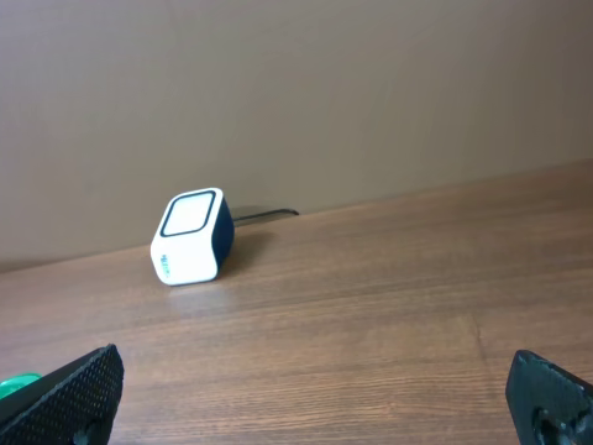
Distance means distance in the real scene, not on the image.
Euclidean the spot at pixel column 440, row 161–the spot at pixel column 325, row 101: 7 inches
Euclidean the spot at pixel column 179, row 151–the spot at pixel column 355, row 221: 11 inches
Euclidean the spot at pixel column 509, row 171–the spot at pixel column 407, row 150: 6 inches
